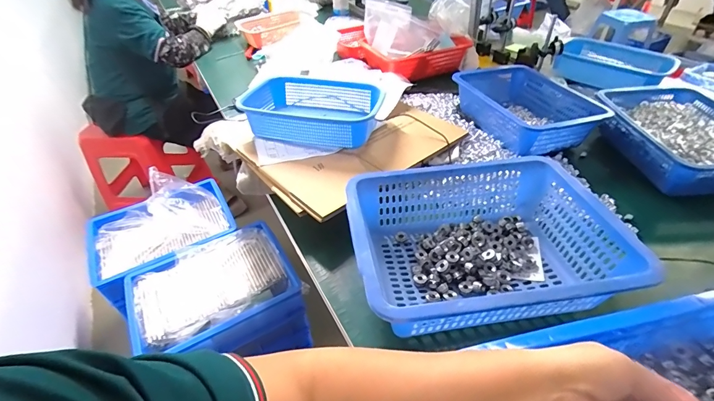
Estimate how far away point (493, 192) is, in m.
0.477
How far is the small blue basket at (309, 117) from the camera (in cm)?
79.6
